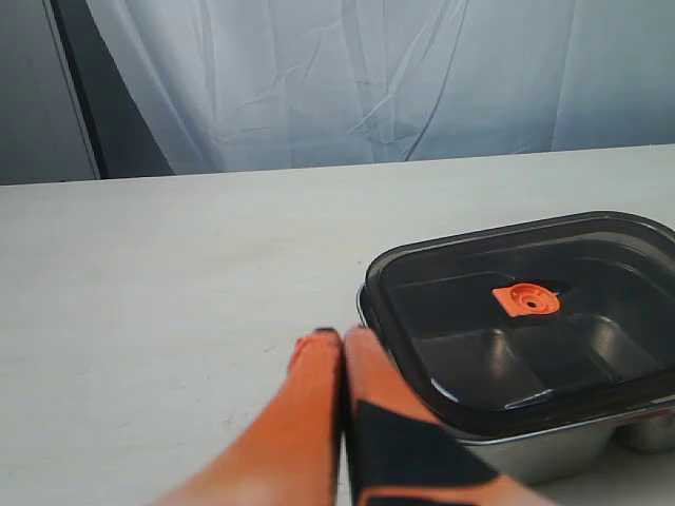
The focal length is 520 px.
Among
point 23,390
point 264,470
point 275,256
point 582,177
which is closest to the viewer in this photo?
point 264,470

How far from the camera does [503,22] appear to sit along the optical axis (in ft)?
2.23

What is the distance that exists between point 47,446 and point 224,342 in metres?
0.13

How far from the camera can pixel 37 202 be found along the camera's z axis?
2.009 ft

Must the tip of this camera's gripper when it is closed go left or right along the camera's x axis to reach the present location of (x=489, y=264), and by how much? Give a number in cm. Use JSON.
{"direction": "right", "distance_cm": 11.0}

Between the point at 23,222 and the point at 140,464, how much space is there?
37.1 centimetres

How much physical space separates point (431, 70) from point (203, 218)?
0.38 meters

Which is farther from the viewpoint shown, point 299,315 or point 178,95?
point 178,95

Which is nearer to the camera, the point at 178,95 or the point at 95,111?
the point at 178,95

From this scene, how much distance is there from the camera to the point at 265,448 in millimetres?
71

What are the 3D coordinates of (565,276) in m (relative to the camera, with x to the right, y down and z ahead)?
(0.163, 0.033, 0.370)

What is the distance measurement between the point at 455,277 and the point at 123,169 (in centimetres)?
86.0

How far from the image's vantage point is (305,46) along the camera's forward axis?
69.3 cm

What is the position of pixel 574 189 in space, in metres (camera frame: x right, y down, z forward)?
(0.276, -0.047, 0.604)

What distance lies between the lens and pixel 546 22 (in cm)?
67.9

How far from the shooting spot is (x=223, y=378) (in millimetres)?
371

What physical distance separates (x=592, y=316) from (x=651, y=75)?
0.52m

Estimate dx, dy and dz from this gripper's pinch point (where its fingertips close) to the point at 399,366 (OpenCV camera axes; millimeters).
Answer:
(34, 44, 170)

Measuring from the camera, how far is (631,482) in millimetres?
295

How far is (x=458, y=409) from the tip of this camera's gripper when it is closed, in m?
0.16

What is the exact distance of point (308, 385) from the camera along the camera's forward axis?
0.09m

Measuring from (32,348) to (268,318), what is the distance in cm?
18.1

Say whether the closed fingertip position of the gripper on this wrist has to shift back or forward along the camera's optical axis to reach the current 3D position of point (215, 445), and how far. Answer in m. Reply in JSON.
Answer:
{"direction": "forward", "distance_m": 0.206}

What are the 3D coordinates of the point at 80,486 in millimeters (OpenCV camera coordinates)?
(-148, 149, 305)

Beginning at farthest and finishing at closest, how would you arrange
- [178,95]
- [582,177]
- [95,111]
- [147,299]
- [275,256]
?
[95,111] → [178,95] → [582,177] → [275,256] → [147,299]

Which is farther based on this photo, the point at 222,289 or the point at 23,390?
the point at 222,289

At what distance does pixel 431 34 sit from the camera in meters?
0.69
